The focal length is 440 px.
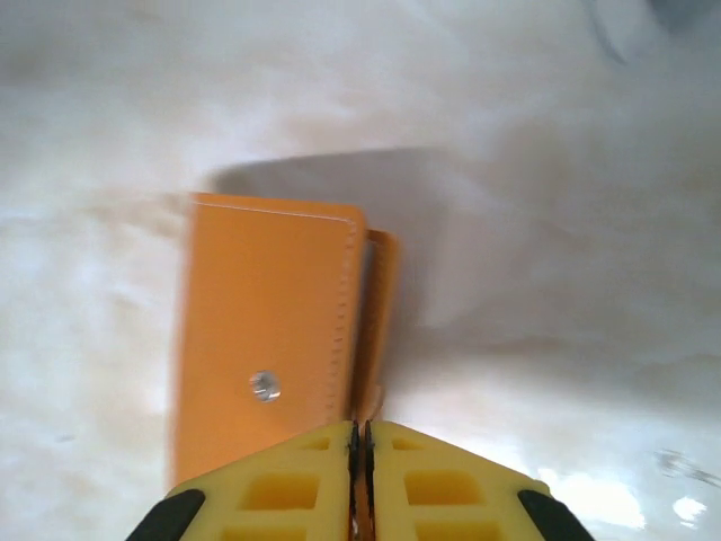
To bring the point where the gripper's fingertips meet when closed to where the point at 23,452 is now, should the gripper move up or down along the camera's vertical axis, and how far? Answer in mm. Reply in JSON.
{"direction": "down", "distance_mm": 47}

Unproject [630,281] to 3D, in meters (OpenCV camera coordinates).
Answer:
(0.070, 0.002, 0.115)

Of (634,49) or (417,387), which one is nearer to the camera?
(634,49)

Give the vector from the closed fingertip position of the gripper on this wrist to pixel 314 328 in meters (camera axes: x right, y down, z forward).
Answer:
(-0.012, -0.022, 0.019)

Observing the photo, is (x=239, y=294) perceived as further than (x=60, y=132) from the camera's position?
No

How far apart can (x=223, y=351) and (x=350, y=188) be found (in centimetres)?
6.2

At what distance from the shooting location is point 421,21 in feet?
0.418

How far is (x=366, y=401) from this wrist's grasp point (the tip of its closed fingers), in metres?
0.029

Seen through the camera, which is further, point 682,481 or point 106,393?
point 106,393

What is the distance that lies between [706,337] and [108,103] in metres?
0.211

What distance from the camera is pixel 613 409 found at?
0.389 feet

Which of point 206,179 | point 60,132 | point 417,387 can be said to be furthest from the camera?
point 60,132

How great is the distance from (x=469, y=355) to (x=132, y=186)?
0.138m

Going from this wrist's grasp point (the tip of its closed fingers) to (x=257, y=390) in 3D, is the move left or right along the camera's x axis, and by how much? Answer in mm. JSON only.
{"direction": "left", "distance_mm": 29}

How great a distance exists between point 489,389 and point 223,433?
0.260 ft

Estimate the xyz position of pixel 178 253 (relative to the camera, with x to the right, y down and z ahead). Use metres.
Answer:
(-0.068, -0.008, 0.164)

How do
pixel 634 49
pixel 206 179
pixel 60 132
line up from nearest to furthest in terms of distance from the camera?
pixel 634 49 → pixel 206 179 → pixel 60 132

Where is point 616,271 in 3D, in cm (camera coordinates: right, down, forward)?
(6.7, -0.1, 11.6)

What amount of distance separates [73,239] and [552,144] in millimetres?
183

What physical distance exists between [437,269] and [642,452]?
7.3cm

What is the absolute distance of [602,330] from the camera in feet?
0.387

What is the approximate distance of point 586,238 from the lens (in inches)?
4.63

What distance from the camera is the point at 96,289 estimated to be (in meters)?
0.180

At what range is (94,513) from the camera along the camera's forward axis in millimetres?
191

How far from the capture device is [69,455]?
19.4 cm

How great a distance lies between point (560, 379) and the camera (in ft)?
0.402

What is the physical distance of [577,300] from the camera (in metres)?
0.120
